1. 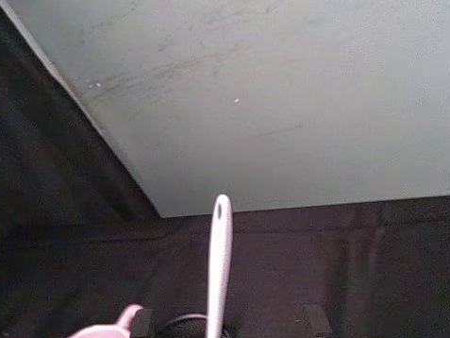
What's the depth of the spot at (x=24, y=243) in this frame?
0.779 metres
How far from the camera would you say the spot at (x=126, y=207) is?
1.022 metres
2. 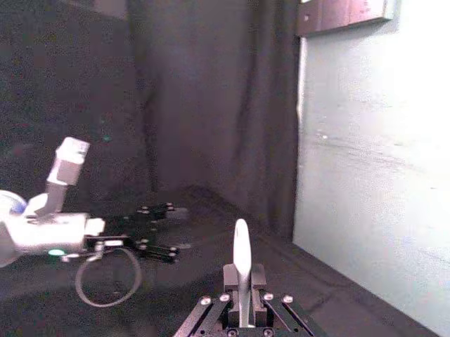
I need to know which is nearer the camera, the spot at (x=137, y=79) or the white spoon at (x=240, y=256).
The white spoon at (x=240, y=256)
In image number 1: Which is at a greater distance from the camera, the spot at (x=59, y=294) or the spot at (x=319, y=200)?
The spot at (x=319, y=200)
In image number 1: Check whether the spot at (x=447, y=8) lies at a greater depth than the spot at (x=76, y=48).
No
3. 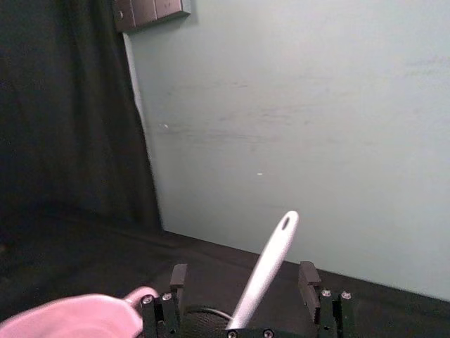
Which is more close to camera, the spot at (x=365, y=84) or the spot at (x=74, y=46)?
The spot at (x=365, y=84)
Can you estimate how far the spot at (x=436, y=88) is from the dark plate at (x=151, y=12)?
0.694 metres
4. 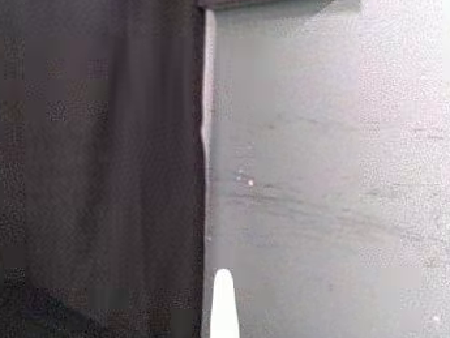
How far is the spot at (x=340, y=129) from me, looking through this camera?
0.759 metres
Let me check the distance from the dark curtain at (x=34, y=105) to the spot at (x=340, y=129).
0.470 metres
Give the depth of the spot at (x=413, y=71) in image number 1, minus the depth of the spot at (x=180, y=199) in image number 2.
-0.228 metres
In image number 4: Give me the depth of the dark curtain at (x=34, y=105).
0.796 metres
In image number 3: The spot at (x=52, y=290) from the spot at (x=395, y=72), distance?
0.713 metres
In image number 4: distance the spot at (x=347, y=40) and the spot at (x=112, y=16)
0.374 metres
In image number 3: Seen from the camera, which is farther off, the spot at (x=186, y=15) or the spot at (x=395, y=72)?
The spot at (x=186, y=15)
